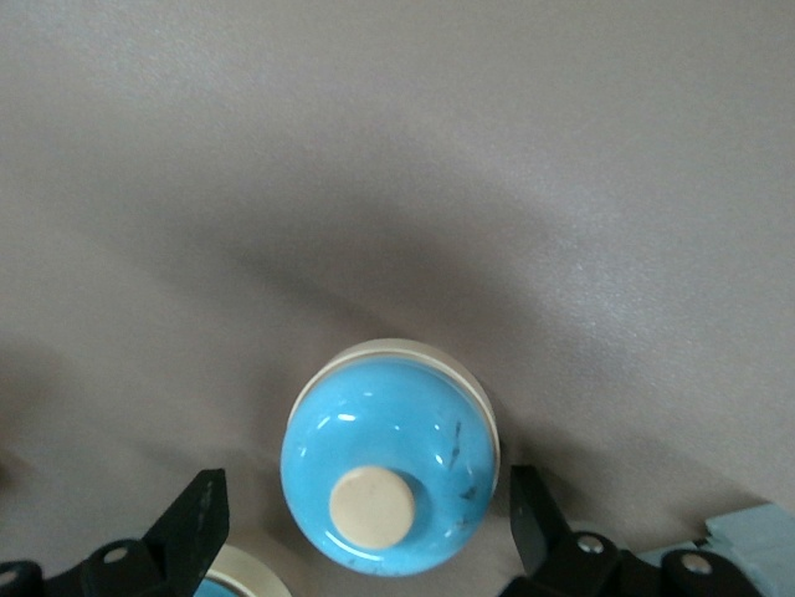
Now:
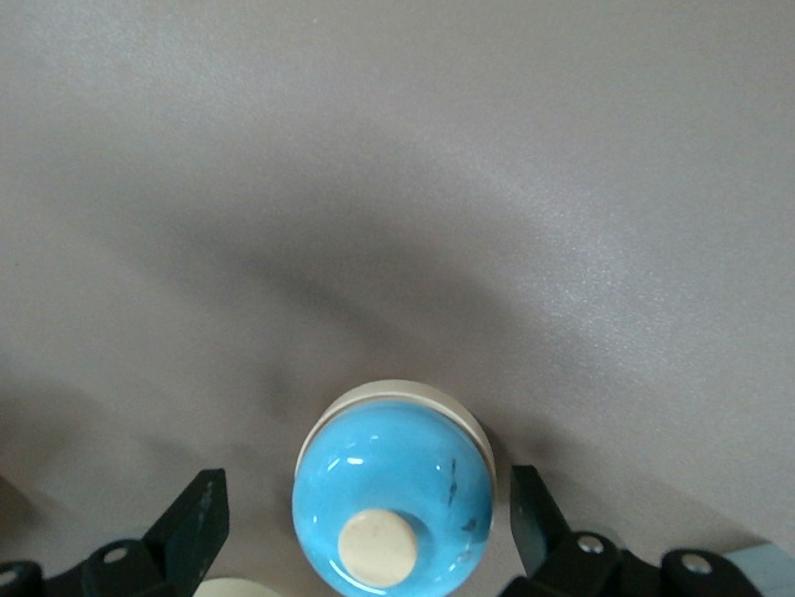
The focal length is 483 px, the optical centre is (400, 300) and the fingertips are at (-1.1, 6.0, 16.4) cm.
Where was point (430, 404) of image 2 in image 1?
[431, 363]
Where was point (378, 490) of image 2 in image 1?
[373, 447]
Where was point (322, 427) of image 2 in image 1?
[312, 387]
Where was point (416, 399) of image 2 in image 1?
[416, 357]
